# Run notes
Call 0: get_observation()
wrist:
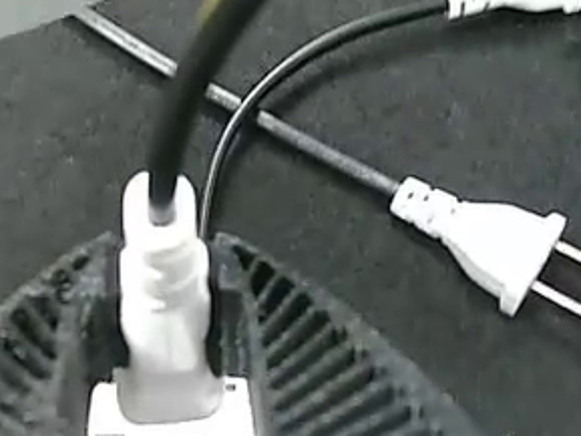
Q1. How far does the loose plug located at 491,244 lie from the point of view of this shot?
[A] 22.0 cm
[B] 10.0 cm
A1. A

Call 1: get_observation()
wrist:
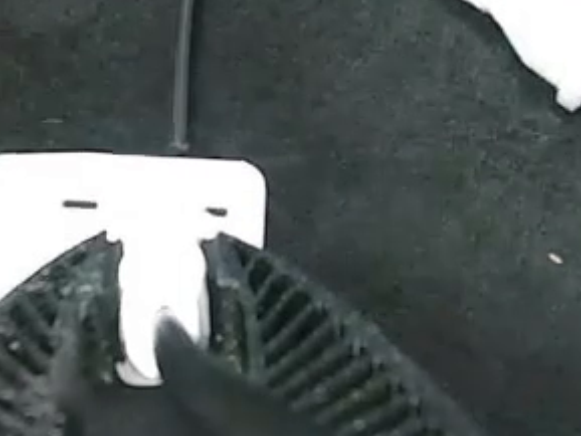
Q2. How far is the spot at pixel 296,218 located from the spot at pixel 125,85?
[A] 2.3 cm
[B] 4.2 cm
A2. B

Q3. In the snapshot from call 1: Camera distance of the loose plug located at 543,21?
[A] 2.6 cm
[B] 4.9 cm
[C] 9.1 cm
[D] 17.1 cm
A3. D

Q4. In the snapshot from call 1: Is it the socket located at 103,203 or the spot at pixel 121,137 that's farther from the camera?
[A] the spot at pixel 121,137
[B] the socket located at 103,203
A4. A

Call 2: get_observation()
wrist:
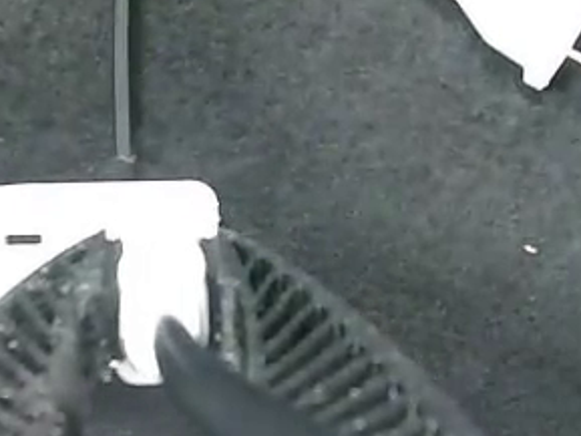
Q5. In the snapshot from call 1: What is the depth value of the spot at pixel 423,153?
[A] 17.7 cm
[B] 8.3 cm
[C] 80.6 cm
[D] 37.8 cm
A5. A

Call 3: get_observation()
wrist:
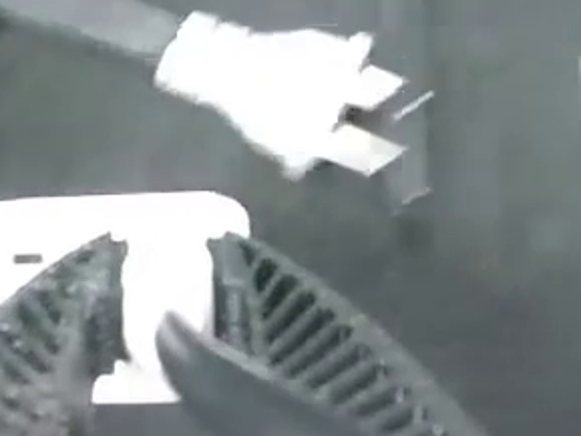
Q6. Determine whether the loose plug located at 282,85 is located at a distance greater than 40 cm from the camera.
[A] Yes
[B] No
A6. B

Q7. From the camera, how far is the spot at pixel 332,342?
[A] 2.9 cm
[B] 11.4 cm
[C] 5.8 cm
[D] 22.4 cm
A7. B

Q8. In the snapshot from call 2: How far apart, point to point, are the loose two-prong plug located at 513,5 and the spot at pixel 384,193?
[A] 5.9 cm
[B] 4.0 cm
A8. B

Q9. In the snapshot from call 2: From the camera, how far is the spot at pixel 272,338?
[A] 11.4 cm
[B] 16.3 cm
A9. A

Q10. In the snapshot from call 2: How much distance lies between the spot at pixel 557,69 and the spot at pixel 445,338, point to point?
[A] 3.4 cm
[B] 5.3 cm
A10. B

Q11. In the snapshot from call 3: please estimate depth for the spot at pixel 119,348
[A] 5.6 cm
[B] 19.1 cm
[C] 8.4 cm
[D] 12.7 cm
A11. D

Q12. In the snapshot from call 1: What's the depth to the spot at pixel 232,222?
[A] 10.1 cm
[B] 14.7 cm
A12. B

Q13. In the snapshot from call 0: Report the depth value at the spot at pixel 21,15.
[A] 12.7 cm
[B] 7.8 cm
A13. A

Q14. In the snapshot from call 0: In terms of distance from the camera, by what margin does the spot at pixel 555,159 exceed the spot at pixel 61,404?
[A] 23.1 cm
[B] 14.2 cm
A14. B

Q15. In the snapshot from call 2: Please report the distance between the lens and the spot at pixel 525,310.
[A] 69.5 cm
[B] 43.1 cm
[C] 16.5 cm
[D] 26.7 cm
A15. C

